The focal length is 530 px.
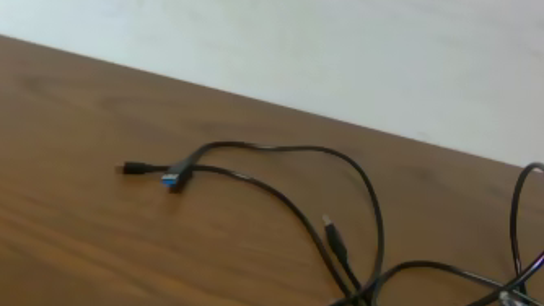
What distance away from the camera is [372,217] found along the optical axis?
1.479 ft

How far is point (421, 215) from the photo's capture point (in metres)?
0.470

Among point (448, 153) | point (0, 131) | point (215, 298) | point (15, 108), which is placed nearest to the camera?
point (215, 298)

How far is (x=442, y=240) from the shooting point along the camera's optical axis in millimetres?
445

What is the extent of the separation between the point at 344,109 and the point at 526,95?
17.3 cm

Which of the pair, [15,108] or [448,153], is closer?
[15,108]

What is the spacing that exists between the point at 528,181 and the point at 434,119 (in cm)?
11.4

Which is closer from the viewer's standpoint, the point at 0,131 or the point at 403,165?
the point at 0,131

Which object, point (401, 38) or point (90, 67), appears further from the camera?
point (90, 67)

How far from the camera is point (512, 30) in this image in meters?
0.516

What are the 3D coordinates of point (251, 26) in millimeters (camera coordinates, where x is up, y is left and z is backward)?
(131, 23, -555)

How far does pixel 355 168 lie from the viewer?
0.515 m

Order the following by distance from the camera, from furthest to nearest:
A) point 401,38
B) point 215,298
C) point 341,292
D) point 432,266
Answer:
point 401,38
point 432,266
point 341,292
point 215,298

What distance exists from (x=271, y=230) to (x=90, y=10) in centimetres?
34.2

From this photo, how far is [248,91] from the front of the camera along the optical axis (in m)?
0.585

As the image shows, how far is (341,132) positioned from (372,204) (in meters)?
0.125

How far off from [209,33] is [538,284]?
1.250 ft

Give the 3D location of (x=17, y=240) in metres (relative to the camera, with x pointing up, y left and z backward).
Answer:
(-0.058, 0.169, -0.333)

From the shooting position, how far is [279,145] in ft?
1.713

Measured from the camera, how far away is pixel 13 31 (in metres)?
0.601

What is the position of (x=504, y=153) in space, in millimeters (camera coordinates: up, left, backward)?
(-1, -236, -572)

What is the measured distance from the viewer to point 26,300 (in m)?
0.294

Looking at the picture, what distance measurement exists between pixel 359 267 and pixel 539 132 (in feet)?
0.918
